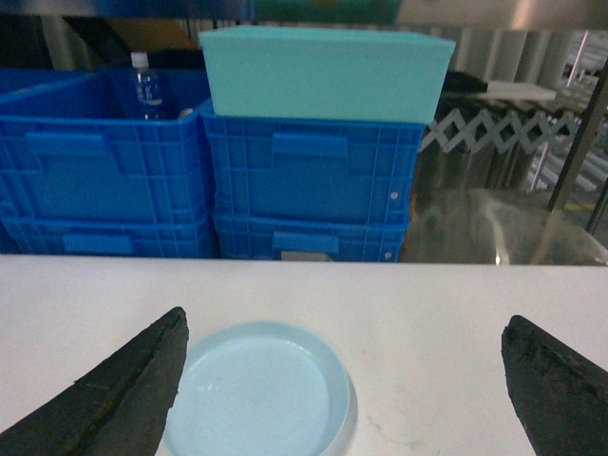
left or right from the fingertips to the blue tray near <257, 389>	left
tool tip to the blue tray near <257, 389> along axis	0.177 meters
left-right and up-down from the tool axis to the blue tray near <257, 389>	left 0.066 meters; down 0.258 meters
